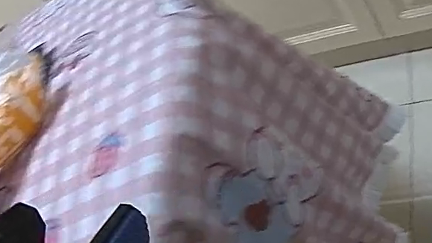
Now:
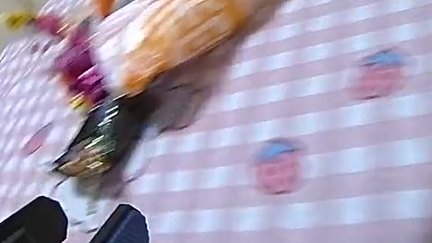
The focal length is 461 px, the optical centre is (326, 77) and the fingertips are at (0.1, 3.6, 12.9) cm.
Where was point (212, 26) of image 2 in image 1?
[8, 138]
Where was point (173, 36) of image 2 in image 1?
out of view
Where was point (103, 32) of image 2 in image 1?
out of view
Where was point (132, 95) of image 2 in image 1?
out of view
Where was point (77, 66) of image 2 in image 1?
out of view
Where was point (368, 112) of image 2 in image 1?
[96, 188]
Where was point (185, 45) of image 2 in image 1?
out of view
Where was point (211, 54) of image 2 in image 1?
[19, 158]
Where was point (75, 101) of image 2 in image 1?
out of view
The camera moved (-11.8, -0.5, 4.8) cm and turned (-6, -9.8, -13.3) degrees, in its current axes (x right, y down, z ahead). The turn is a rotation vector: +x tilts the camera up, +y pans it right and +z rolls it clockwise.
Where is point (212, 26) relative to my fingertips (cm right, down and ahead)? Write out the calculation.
Match in image 1: (8, 138)
Lens distortion: too large to triangulate
Estimated depth ≈ 27.2 cm
Right of the camera ≈ -6.9 cm
Down from the camera ≈ -3.1 cm
Offset = (right, down, depth) − fingertips = (-6.9, -3.1, 27.2) − (0.1, 3.6, 12.9) = (-7.0, -6.7, 14.3) cm
Between the fingers? no
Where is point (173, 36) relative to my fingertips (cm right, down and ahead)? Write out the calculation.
Match in image 1: out of view, so can't triangulate
Estimated depth ≈ 25.3 cm
Right of the camera ≈ -8.7 cm
Down from the camera ≈ -2.3 cm
Offset = (right, down, depth) − fingertips = (-8.7, -2.3, 25.3) − (0.1, 3.6, 12.9) = (-8.8, -5.9, 12.4) cm
Between the fingers? no
